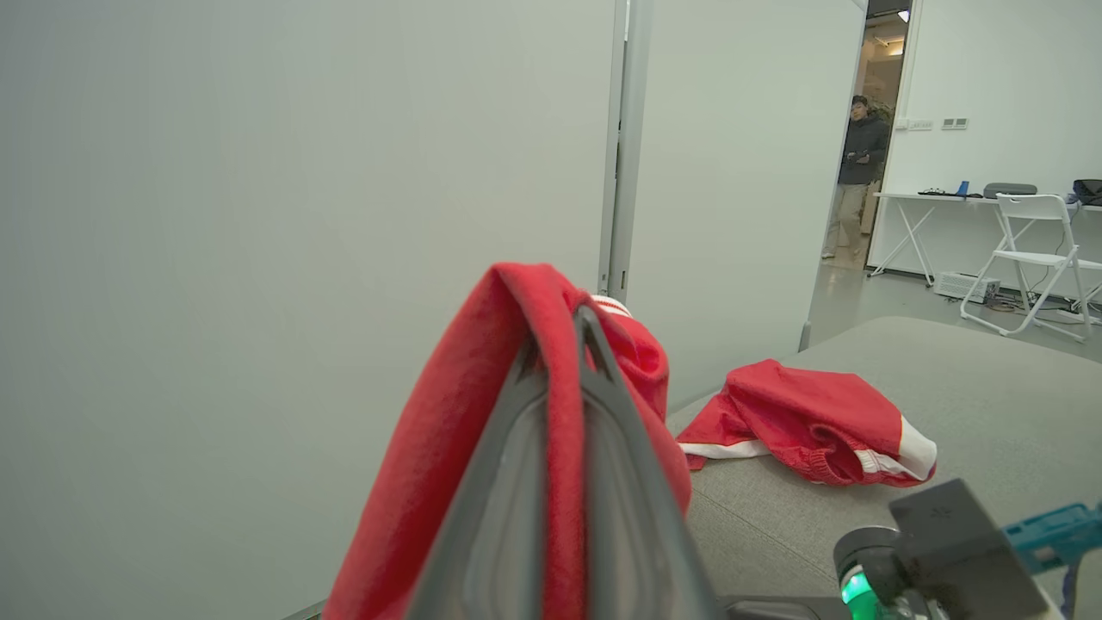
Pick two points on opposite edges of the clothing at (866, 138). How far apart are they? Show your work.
Physical span ≈ 56.4 cm
Endpoints: (859, 183), (870, 115)
Apparent span = sqrt((870 - 859)^2 + (183 - 115)^2) = 69 px
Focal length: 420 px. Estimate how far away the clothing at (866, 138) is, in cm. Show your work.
Depth = focal length * physical span / apparent span = 420 * 56.4 / 69 = 343.3 cm
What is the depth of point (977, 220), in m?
2.805
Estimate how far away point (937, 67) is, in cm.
291.1
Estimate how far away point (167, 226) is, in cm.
38.4
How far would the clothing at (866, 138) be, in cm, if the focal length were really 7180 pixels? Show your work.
Depth = focal length * physical span / apparent span = 7180 * 56.4 / 69 = 5868.9 cm
